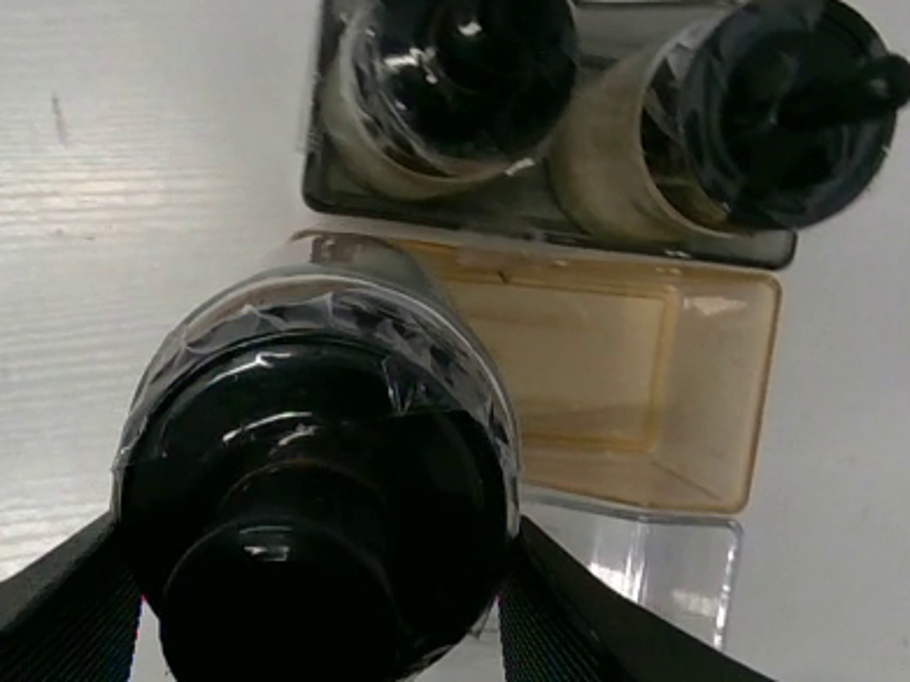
**Tell me how wide the black cap located at column 794, row 91 is. In meters, please. Return JSON.**
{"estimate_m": 0.058}

**Tell me the distance from the viewpoint to the black cap located at column 794, row 91. In meters, please. Return JSON.**
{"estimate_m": 0.224}

